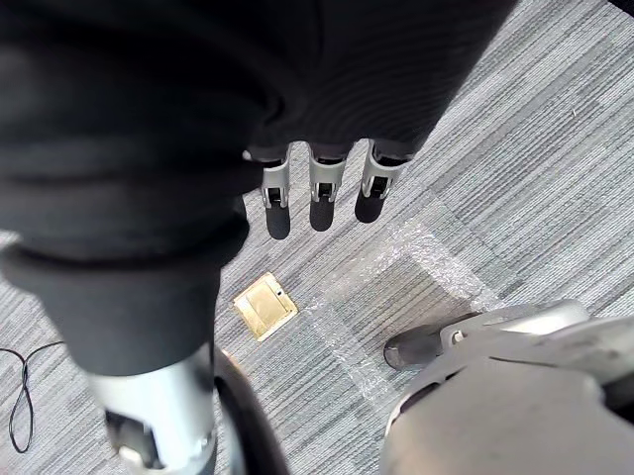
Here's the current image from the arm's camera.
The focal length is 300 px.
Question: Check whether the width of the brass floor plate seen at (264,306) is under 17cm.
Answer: yes

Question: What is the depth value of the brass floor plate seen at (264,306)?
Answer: 0.613m

